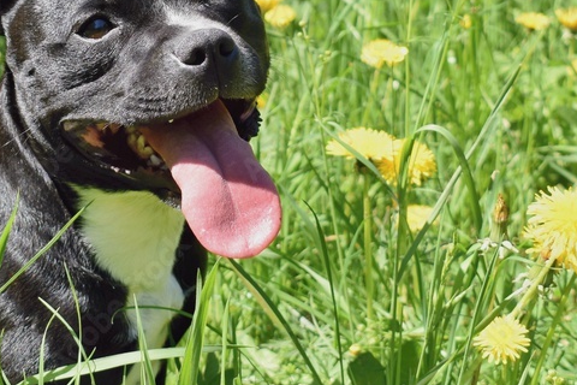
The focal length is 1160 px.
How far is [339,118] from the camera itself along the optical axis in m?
3.14

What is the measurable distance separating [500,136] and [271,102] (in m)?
0.67

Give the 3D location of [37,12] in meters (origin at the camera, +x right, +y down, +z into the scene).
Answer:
(-0.52, -0.37, 2.37)

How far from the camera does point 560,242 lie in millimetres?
1787

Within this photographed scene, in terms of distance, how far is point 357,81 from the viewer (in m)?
3.32

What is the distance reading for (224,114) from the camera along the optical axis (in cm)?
233

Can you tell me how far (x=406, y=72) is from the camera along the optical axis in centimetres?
255

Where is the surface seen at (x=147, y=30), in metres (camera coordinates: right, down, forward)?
(-0.28, -0.32, 2.30)

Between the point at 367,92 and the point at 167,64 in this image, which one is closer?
the point at 167,64

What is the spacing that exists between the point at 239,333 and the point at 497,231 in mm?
1088

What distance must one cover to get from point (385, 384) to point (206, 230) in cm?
56

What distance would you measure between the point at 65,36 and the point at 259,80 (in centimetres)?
40

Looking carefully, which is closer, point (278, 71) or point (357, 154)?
point (357, 154)

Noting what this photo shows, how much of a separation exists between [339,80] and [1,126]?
1081 mm

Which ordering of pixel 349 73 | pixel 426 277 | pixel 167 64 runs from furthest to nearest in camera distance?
pixel 349 73 → pixel 426 277 → pixel 167 64

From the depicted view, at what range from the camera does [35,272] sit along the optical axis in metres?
2.23

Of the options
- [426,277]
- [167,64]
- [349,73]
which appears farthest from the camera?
[349,73]

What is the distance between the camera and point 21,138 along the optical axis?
7.57 ft

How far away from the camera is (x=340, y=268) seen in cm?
281

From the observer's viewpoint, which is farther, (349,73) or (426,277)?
(349,73)

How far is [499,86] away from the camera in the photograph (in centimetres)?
351

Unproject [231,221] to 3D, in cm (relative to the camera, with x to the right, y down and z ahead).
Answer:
(-11, 5, 213)

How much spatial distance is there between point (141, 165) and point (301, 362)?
738mm
